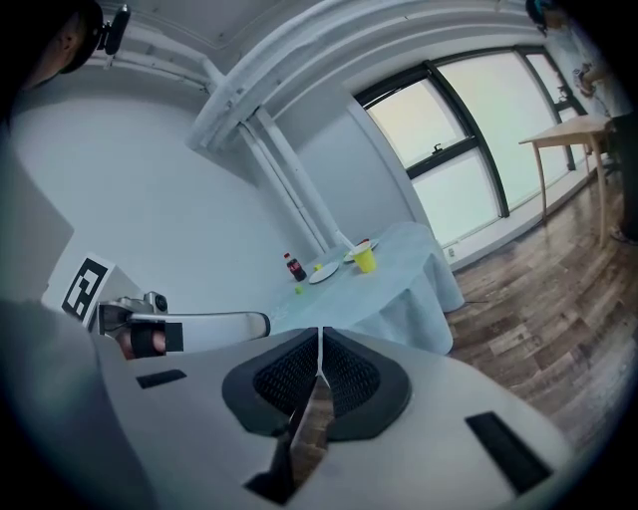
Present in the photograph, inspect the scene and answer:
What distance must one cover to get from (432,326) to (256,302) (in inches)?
34.82

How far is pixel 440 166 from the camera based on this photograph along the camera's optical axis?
1.03 m

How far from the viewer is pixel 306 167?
1105 millimetres

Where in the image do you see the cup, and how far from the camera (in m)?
(365,261), 0.435 m

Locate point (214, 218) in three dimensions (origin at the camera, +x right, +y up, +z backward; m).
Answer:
(-0.678, 0.231, -0.832)

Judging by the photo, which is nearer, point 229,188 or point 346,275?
point 346,275

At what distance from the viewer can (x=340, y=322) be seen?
1.042 ft

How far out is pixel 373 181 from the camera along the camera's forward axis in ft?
3.35

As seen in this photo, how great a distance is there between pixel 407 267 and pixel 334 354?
0.34m

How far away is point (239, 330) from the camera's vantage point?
9.3 cm

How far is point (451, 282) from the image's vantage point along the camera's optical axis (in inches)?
14.45

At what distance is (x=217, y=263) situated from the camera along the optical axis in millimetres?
756

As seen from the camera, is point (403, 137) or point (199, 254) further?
point (403, 137)

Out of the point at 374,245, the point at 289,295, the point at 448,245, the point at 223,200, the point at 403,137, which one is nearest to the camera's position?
the point at 374,245

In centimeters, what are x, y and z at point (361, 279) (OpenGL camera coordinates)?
(12.0, -7.4, -43.9)

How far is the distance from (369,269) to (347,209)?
80.8cm

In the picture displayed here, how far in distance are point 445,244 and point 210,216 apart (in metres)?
2.01

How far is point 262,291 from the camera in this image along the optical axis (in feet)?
3.06
